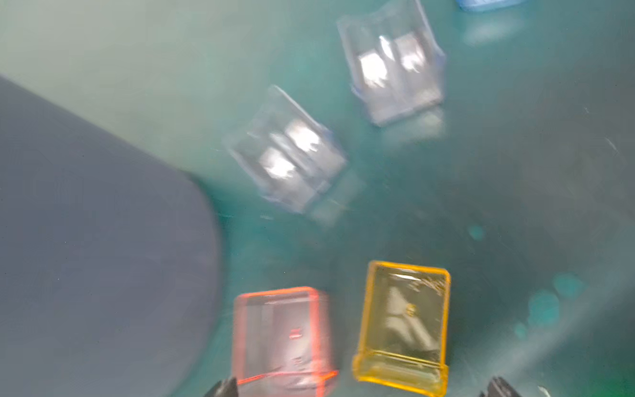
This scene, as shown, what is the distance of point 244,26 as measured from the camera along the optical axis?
30.2 centimetres

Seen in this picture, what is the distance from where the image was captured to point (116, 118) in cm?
33.5

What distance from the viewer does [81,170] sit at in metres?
0.174

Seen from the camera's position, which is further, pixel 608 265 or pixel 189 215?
pixel 189 215

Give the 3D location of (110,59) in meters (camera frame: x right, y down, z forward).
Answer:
(-0.205, -0.130, 0.360)

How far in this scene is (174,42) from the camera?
0.331 meters

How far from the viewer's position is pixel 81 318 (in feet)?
0.530

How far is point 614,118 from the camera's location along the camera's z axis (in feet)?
0.569

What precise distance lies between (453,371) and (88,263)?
0.649 ft

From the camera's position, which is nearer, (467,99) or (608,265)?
(608,265)

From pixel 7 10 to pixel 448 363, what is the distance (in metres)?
0.602

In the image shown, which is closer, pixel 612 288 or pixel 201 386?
pixel 612 288

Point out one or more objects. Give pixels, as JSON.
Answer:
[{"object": "yellow tray", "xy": [405, 327]}, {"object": "red tray", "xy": [283, 347]}]

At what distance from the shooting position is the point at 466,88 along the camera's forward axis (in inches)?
8.30

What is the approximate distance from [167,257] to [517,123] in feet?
0.755

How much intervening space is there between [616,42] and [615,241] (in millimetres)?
117

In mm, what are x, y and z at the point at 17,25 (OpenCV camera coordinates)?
(-346, -187, 436)

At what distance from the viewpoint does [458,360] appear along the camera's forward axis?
176 millimetres
